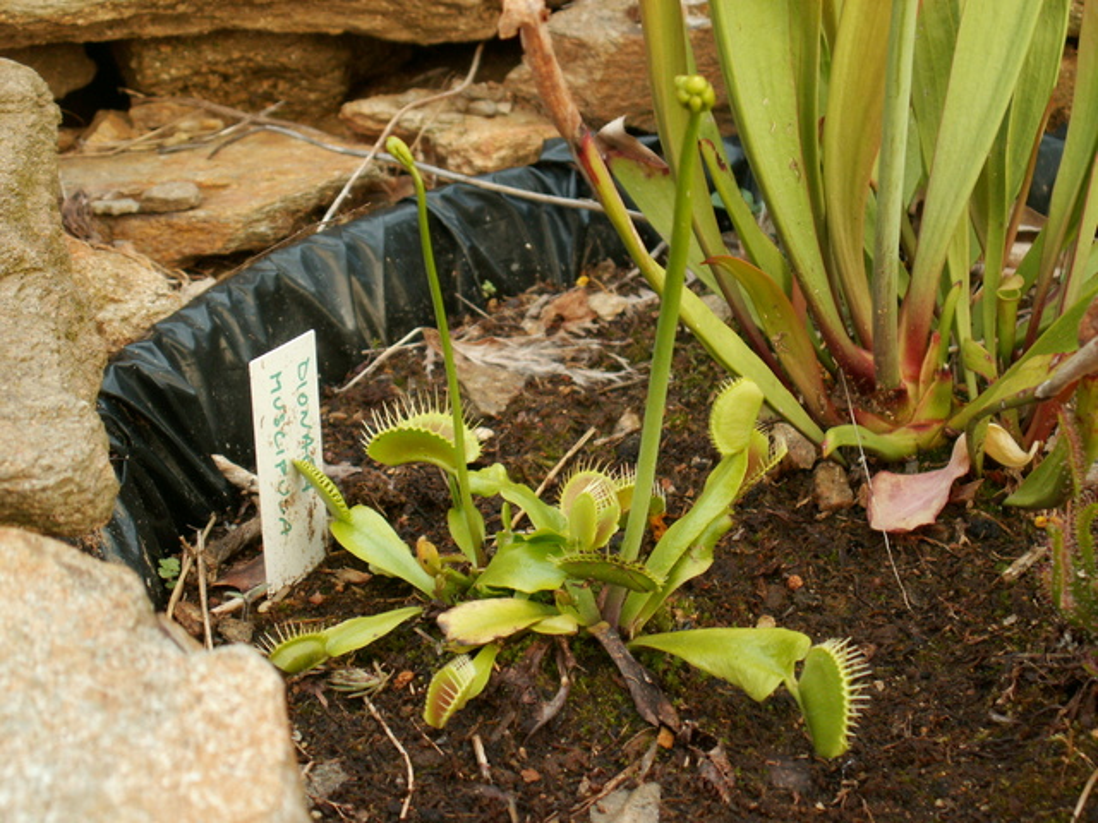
Estimate the physical length of the plant stem at 661,355 from the picture.
[a] 179 mm [b] 90 mm
-> [a] 179 mm
I'd like to know the width of the small twig at 452,175.
-> 4 mm.
The plant stem at 661,355 width?
-> 5 mm.
Which is closest to the camera between the plant stem at 661,355 and the gray rock at 230,194?
[a] the plant stem [b] the gray rock
-> [a] the plant stem
Which object lies further away from the lens, the small twig at 452,175 or the white plastic plant tag?
[a] the small twig [b] the white plastic plant tag
-> [a] the small twig
